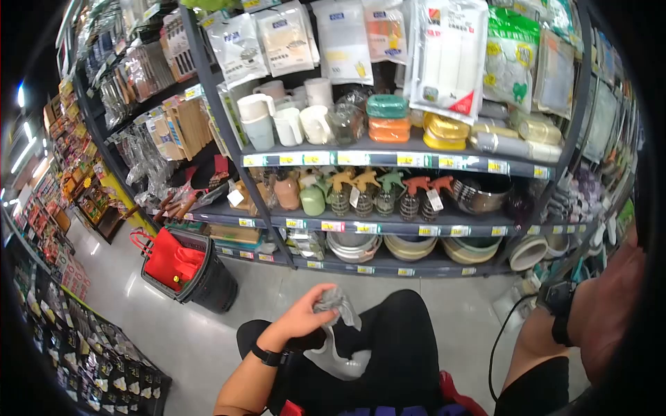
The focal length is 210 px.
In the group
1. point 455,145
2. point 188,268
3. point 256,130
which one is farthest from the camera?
point 188,268

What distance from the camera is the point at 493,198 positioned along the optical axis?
0.66 metres

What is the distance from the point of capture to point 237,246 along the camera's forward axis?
1.29 m

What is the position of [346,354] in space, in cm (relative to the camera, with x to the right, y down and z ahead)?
(9.3, 74.7, 82.5)

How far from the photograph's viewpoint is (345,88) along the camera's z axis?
0.74m

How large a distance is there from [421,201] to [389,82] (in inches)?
18.40

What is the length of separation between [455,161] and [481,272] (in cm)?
87.2

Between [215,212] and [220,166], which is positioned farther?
[220,166]

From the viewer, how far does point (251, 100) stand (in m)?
0.56

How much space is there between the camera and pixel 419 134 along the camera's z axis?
610 mm

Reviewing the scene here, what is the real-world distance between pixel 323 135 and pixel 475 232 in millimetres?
740

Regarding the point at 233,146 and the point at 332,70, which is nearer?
the point at 332,70

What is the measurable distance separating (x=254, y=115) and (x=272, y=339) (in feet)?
1.97

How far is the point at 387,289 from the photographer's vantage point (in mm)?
1035

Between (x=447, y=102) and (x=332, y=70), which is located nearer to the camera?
(x=447, y=102)

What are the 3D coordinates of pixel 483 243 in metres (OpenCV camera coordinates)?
(0.772, 0.215, 0.829)

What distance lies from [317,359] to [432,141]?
124.2cm

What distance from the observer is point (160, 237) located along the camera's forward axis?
954 mm

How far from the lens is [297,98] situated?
734mm

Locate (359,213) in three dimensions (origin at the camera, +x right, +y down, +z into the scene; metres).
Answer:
(0.128, 0.054, 0.835)

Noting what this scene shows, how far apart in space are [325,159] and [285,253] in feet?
2.38

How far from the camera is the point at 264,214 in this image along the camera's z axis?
0.91 metres

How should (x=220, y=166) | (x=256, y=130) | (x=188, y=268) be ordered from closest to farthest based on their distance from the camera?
(x=256, y=130), (x=188, y=268), (x=220, y=166)
